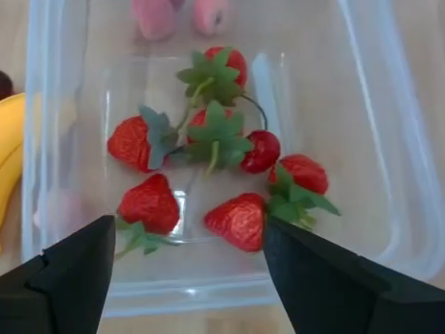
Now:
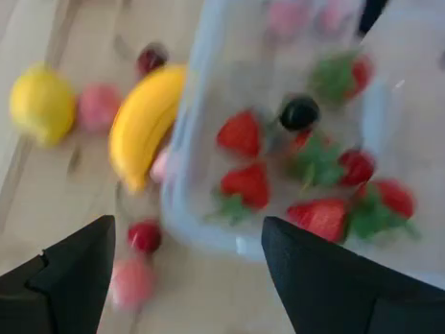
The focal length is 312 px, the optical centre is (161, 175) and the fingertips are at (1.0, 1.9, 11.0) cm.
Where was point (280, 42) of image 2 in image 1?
[152, 40]
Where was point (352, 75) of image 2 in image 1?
[230, 67]
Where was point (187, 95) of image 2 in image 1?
[31, 132]
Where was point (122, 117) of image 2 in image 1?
out of view
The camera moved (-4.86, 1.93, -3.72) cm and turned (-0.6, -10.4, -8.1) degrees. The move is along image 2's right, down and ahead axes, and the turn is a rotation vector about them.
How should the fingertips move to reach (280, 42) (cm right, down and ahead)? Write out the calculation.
In image 1: (152, 40)
Lens distortion: small
With the camera's turn undone = (152, 40) rotated by (0.6, 10.4, 8.1) degrees = (229, 38)
Shift in x = 229 - 280 = -51 px
Pixels from centre = 229 - 161 = 68 px
Depth = (focal length * move right - pixels from centre * move ahead) / shift = (312 * (-4.86) - 68 * (-3.72)) / (-51) = (-1516.32 - (-252.96)) / (-51) = -1263.36 / (-51) = 24.8 cm
Right of the camera = (x - centre x) * depth / focal length = (280 - 161) * 24.8 / 312 = 9.5 cm
Down from the camera = (y - centre y) * depth / focal length = (42 - 175) * 24.8 / 312 = -10.6 cm
From the fingertips = (right, down, depth) - fingertips = (9.5, -10.6, 24.8) - (1.0, 1.9, 11.0) = (8.5, -12.5, 13.8) cm
Between the fingers? no
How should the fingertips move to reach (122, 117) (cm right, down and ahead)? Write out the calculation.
In image 1: out of view, so can't triangulate
Depth ≈ 20.7 cm
Right of the camera = (x - centre x) * depth / focal length = (122 - 161) * 20.7 / 312 = -2.6 cm
Down from the camera = (y - centre y) * depth / focal length = (117 - 175) * 20.7 / 312 = -3.8 cm
From the fingertips = (right, down, depth) - fingertips = (-2.6, -3.8, 20.7) - (1.0, 1.9, 11.0) = (-3.6, -5.7, 9.7) cm
Between the fingers? no
